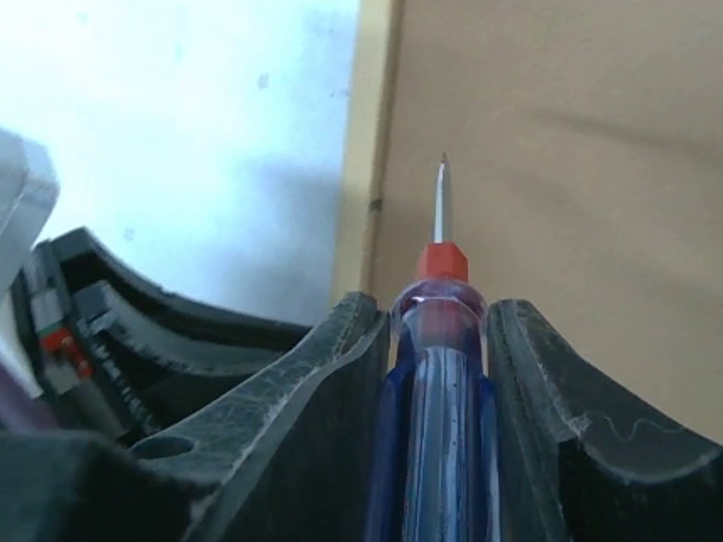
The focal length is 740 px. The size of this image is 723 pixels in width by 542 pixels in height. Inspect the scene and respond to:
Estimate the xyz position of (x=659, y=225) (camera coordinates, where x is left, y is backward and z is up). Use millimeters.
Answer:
(-102, -240, 15)

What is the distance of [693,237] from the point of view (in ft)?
0.767

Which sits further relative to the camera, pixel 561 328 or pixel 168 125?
pixel 168 125

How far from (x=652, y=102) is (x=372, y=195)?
12.1cm

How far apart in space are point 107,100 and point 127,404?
0.711ft

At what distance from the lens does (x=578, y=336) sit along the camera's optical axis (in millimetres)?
265

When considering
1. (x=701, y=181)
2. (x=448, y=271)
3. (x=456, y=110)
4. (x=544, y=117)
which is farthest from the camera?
(x=456, y=110)

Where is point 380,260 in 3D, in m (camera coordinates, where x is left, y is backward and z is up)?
(-0.009, -0.315, 0.005)

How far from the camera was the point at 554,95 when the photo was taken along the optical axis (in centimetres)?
25.4

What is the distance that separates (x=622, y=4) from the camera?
0.234m

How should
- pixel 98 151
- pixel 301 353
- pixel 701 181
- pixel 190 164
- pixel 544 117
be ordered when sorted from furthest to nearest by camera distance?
pixel 98 151 → pixel 190 164 → pixel 544 117 → pixel 701 181 → pixel 301 353

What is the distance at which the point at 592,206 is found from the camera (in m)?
0.253

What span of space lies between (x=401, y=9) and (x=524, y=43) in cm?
5.8

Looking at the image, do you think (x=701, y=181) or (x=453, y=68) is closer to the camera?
(x=701, y=181)

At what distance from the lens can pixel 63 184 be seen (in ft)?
1.454

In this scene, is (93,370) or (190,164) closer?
(93,370)

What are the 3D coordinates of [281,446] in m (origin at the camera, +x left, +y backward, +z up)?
(0.008, -0.075, -0.017)

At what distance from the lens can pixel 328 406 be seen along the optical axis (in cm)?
9.3

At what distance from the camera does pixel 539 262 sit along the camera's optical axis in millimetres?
269

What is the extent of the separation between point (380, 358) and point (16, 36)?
41.9 centimetres

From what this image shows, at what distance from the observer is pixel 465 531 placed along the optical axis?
0.100 meters

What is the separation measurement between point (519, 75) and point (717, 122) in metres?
0.073

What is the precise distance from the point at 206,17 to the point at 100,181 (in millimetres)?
120
